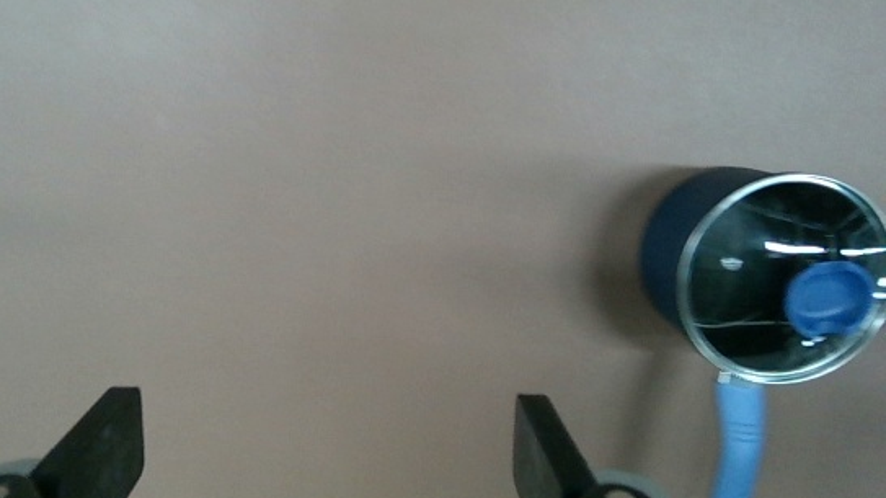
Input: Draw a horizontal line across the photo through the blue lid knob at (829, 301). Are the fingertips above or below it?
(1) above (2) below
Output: 2
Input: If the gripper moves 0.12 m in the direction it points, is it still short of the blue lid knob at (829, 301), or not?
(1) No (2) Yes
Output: 2
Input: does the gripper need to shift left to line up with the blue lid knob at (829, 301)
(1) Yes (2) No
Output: 2
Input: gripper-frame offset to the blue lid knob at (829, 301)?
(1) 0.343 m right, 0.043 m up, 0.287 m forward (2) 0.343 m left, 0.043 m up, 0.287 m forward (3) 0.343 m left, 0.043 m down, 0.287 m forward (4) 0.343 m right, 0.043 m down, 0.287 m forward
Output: 4
